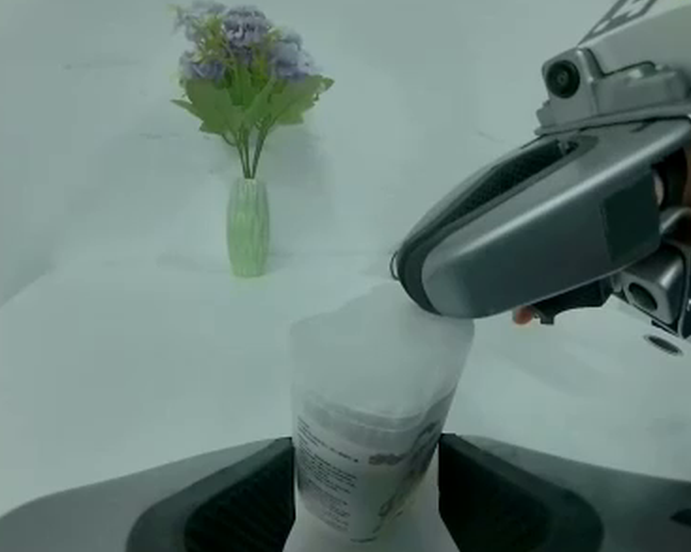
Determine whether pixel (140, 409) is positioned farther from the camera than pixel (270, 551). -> Yes
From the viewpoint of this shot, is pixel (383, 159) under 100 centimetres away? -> Yes
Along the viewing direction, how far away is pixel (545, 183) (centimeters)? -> 7.1
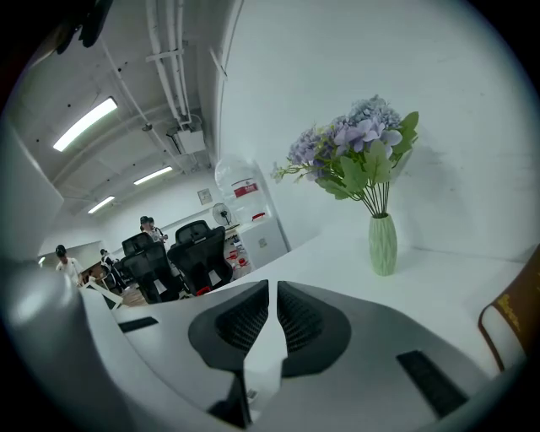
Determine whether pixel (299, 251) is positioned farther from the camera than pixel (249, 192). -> No
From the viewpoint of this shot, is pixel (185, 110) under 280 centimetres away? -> Yes
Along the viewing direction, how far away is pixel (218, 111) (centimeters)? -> 127.5
